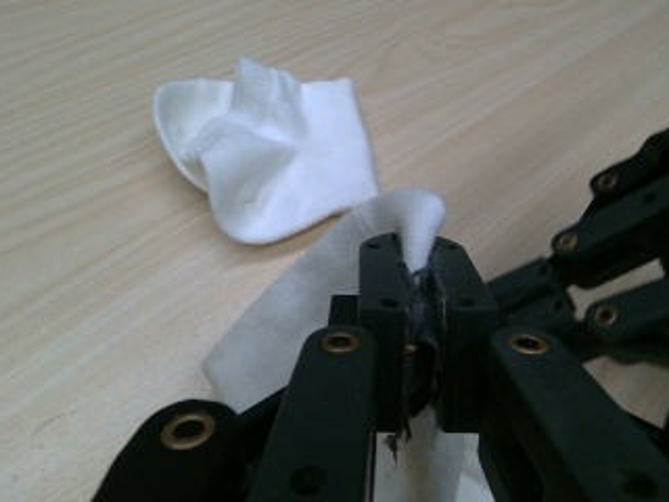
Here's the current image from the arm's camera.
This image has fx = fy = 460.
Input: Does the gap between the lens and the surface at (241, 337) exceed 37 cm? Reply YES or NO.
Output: NO.
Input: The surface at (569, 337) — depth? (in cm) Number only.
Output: 11.2
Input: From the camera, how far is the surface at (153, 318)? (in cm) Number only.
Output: 16.9
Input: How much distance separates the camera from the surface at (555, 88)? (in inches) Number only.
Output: 10.5
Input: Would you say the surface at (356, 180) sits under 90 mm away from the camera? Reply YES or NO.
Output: NO.
